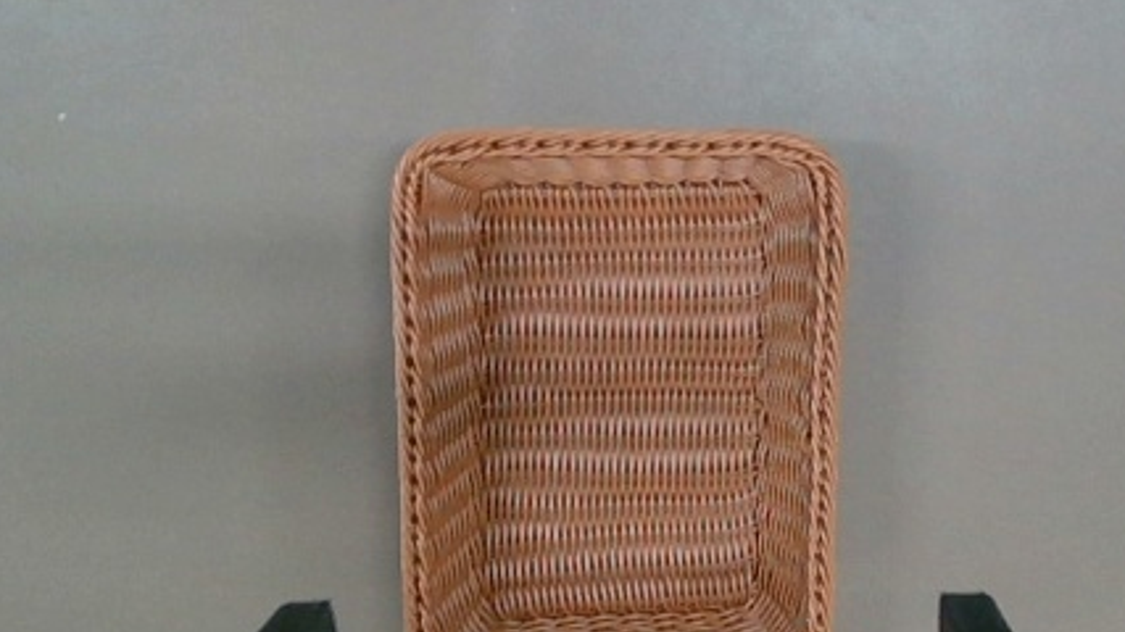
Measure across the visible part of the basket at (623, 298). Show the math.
Physical size ≈ 24.1 cm
Edge pixels: (401, 425), (836, 425)
Size in pixels = 836 - 401 = 435 px
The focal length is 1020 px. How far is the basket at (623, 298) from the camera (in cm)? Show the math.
Distance = focal length * physical size / size in pixels = 1020 * 24.1 / 435 = 56.5 cm
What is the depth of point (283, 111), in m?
0.60
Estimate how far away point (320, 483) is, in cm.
62.5
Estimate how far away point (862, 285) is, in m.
0.62
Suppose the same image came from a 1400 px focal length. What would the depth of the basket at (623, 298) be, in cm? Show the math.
Distance = focal length * physical size / size in pixels = 1400 * 24.1 / 435 = 77.6 cm
